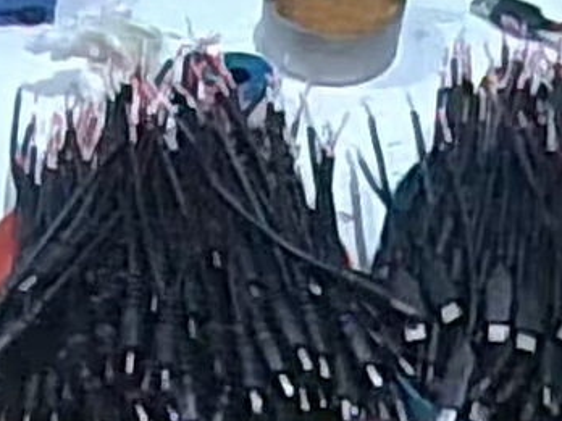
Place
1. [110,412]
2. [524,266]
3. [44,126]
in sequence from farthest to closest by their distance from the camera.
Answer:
[44,126]
[524,266]
[110,412]

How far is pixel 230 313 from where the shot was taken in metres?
0.40

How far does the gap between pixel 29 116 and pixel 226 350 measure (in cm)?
15.7

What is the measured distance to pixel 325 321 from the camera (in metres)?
0.41

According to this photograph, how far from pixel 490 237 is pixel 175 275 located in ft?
0.39

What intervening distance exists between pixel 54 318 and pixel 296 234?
0.10 m

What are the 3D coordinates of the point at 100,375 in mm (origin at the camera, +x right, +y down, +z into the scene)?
(-55, 51, 382)

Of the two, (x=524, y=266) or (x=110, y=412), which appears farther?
(x=524, y=266)

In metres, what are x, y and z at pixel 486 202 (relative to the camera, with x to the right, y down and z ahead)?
(0.074, -0.003, 0.465)

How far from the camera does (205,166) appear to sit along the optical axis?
0.45 meters

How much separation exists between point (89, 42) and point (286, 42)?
0.09 metres

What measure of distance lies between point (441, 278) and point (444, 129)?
7.7cm

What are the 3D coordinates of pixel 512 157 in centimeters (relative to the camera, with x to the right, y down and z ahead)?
(8.6, -2.0, 47.9)

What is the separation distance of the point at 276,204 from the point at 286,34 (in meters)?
0.14

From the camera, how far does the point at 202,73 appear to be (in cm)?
48.8

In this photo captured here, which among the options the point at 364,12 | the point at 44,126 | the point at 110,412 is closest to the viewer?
the point at 110,412

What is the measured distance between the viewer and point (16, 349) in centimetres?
39.6

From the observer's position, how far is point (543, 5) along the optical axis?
60.9 cm

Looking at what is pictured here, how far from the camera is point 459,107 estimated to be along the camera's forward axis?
502 millimetres

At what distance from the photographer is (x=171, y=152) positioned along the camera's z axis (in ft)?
1.47

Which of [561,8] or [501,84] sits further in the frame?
[561,8]

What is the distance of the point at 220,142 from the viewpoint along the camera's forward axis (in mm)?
458
